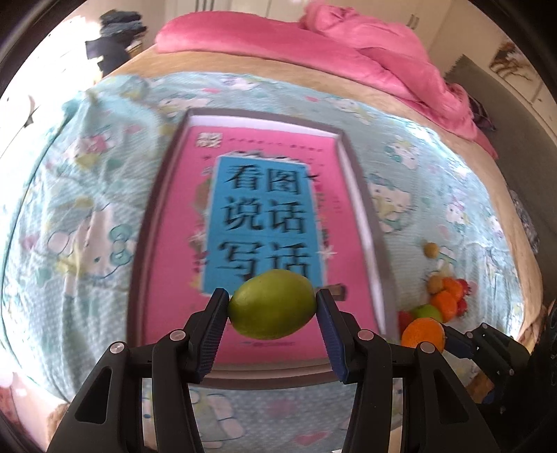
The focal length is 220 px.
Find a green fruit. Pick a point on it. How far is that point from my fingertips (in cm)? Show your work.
Where the fingertips would meet: pixel (274, 294), depth: about 13.1 cm
Green fruit: pixel (275, 302), depth: about 10.4 cm
Ahead = object depth - fingertip depth = 10.4 - 13.1 = -2.7 cm
Right of the fingertips: about 0.1 cm
Down from the fingertips: about -0.3 cm
Straight-line distance = sqrt(ahead^2 + right^2 + down^2) = sqrt((-2.7)^2 + 0.1^2 + (-0.3)^2) = 2.7 cm
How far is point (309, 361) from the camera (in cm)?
16.1
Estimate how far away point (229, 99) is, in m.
0.31
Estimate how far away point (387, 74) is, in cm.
50.2
